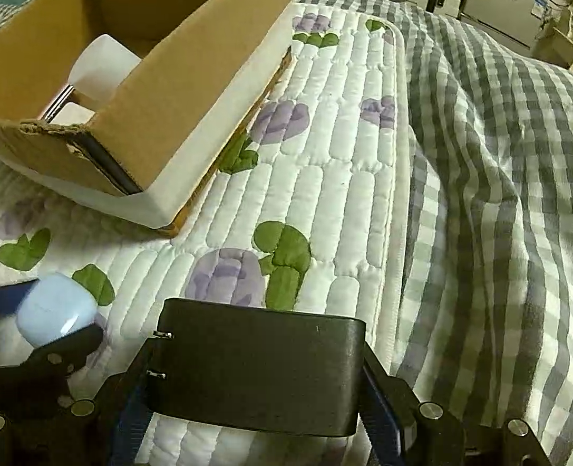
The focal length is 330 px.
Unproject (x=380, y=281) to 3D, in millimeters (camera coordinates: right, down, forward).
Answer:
(44, 22, 148)

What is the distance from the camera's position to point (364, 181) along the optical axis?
0.589 ft

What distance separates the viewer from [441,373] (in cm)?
12.0

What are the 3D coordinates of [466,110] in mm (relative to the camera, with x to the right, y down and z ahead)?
(125, -86, 188)

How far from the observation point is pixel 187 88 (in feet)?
0.44

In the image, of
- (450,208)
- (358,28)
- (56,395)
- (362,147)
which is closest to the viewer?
(56,395)

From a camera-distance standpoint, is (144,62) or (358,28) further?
(358,28)

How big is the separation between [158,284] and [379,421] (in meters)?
0.13

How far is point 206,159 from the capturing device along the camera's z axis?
0.18m

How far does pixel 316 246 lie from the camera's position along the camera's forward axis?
6.39 inches

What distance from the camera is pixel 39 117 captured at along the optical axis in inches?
7.64

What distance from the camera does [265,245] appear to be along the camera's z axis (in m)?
0.17

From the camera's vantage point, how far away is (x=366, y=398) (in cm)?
8.4

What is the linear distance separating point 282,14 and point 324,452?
24.5cm

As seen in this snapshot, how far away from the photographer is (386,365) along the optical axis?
0.13 metres

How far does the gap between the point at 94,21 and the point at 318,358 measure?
1.208ft

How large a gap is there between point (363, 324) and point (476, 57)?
27.7cm

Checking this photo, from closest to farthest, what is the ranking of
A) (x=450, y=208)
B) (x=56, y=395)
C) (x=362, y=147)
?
(x=56, y=395) < (x=450, y=208) < (x=362, y=147)

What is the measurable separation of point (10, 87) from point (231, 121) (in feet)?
0.73

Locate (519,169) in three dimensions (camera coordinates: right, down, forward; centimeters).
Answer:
(13.8, -4.0, 15.3)

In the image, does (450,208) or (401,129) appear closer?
(450,208)

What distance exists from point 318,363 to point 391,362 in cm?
5.7
